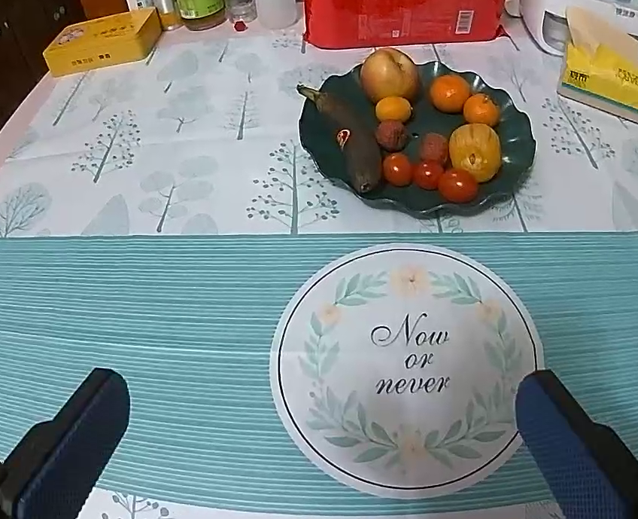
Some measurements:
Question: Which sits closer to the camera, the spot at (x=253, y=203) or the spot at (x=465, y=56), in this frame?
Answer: spot at (x=253, y=203)

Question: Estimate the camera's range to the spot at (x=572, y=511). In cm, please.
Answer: 7.7

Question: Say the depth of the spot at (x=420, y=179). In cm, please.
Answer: 40.9

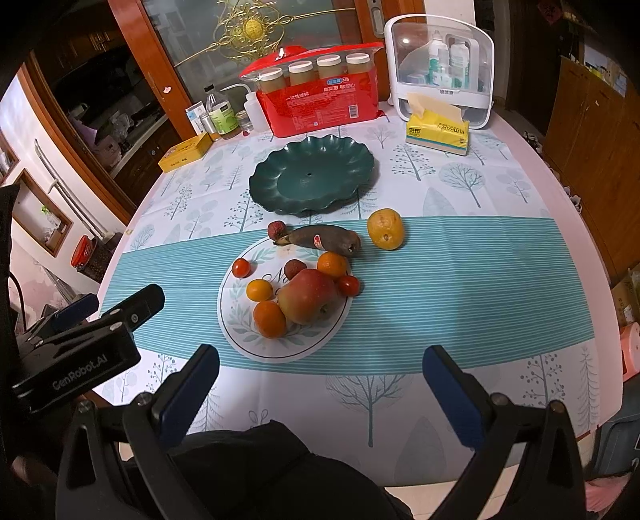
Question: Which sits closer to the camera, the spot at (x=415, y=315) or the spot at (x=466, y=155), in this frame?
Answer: spot at (x=415, y=315)

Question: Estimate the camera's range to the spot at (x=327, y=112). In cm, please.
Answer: 50.4

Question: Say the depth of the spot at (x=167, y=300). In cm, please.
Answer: 37.6

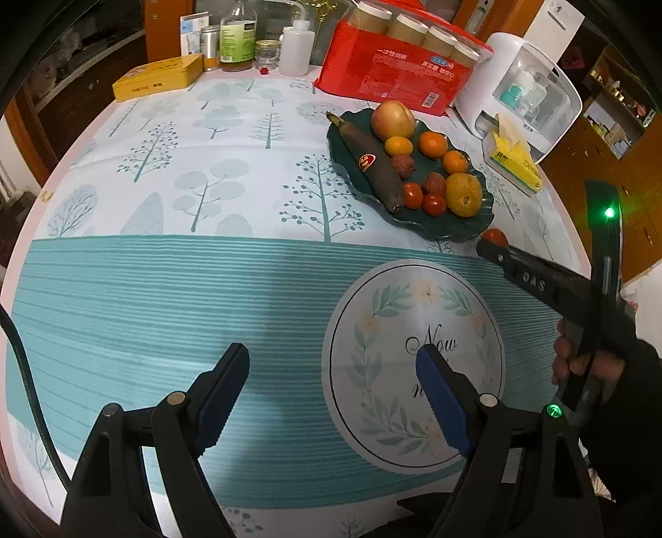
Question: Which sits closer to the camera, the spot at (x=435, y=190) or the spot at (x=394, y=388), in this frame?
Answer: spot at (x=394, y=388)

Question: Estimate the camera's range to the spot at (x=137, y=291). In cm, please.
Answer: 17.5

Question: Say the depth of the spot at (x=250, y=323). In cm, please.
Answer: 19.0

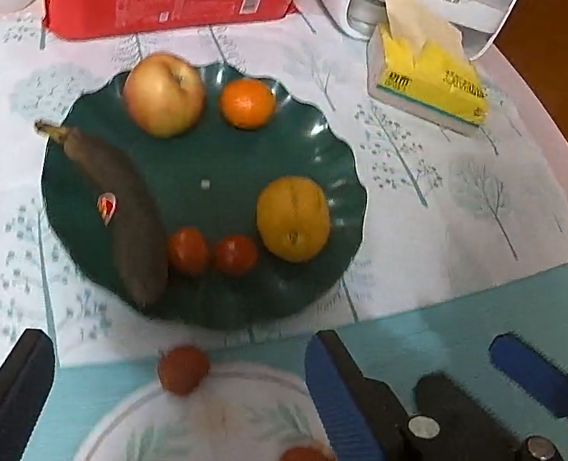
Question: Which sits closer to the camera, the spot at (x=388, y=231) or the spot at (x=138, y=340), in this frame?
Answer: spot at (x=138, y=340)

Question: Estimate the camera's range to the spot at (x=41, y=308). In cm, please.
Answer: 24.8

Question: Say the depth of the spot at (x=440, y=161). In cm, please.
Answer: 43.8

